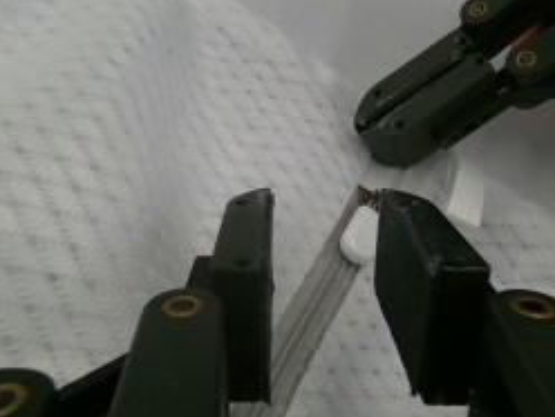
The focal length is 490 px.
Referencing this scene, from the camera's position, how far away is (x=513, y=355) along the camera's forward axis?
0.063 metres

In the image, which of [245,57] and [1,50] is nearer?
[1,50]

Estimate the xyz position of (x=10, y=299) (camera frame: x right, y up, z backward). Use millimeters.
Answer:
(-60, -20, -107)

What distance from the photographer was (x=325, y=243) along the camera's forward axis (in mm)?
142

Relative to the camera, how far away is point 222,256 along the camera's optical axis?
0.078 m

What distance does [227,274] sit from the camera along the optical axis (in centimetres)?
7.5

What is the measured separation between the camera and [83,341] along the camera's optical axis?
0.109 meters

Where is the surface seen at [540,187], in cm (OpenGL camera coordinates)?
(10.1, 0.8, -18.6)

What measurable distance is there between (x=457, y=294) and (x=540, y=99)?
0.091 m

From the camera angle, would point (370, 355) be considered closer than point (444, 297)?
No

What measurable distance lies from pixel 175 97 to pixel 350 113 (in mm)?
59

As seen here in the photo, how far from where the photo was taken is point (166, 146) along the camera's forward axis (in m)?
0.138

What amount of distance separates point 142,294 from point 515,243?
0.417ft

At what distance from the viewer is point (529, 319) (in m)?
0.068

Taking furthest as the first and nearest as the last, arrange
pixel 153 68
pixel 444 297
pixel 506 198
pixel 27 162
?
pixel 506 198 > pixel 153 68 > pixel 27 162 > pixel 444 297

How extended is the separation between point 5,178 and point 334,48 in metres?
0.118

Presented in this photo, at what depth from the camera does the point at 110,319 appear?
0.372 feet

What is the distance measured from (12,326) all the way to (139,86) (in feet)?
0.245

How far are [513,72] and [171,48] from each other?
0.100 m

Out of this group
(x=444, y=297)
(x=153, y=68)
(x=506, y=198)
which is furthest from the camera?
(x=506, y=198)

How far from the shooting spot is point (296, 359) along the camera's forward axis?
0.125 metres

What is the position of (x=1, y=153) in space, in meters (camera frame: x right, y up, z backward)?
(-0.069, 0.014, -0.121)

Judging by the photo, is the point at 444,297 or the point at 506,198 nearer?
the point at 444,297
